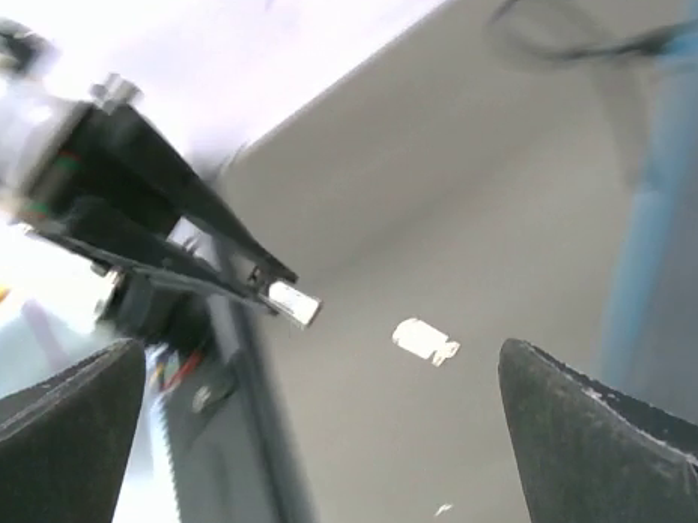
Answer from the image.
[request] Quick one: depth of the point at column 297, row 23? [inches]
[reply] 31.5 in
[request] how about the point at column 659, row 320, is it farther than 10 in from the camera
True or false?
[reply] False
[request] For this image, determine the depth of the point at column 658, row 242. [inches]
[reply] 8.1 in
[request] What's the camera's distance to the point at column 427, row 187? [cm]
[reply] 65.3 cm
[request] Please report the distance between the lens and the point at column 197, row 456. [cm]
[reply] 64.1 cm
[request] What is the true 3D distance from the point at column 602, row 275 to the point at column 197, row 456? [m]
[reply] 0.454 m
